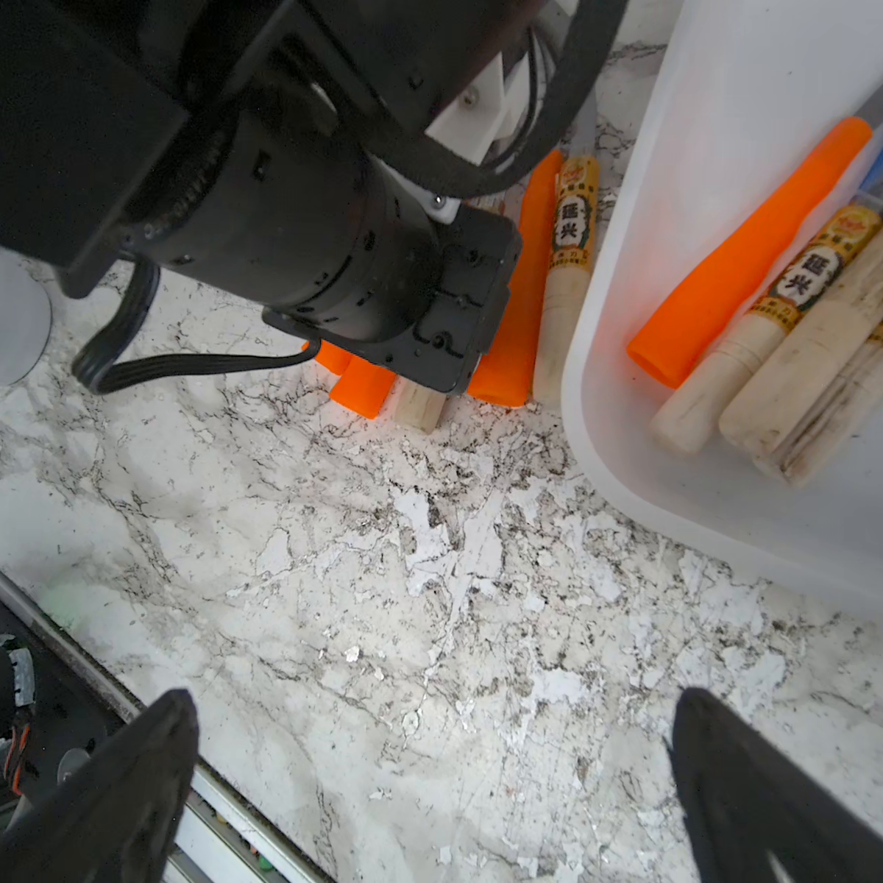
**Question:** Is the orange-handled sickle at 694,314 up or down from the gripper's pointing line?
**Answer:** Up

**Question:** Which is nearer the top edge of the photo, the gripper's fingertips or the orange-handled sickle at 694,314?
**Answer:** The orange-handled sickle at 694,314

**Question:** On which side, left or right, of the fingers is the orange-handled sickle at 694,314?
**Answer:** Right

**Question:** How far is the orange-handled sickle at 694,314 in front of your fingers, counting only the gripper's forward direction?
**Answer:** Roughly 184 millimeters

